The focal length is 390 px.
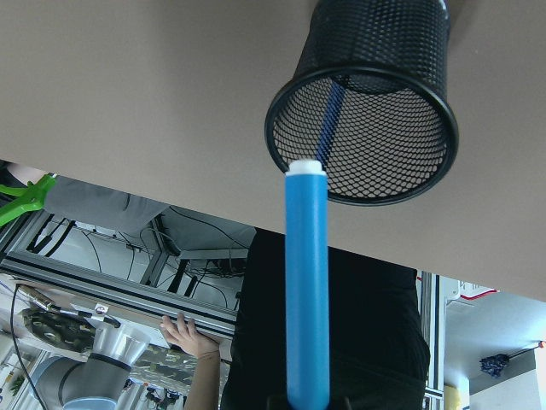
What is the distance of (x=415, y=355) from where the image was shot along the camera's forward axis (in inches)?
29.59

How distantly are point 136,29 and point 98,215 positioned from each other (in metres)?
0.872

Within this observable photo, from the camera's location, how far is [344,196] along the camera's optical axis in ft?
0.746

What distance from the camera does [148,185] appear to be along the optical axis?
1.498ft

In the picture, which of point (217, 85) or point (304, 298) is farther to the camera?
point (217, 85)

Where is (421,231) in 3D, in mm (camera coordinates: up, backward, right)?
(-27, -389, 146)

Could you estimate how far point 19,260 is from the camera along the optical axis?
105.8cm

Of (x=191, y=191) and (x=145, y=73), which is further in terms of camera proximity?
(x=191, y=191)

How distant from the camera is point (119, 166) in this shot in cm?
44.2

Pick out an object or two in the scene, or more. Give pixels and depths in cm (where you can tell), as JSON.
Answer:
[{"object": "mesh cup", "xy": [426, 60]}, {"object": "blue pen", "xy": [307, 291], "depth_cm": 12.0}]

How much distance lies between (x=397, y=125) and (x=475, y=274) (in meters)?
0.258

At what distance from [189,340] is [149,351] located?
1.163 feet

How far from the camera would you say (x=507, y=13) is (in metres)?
0.216

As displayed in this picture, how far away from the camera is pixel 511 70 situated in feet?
0.789

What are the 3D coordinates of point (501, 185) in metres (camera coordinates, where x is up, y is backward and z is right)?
(0.014, -0.315, 0.183)

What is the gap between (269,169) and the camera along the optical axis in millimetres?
377

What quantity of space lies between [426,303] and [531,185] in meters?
0.862

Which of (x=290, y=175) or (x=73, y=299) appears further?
(x=73, y=299)
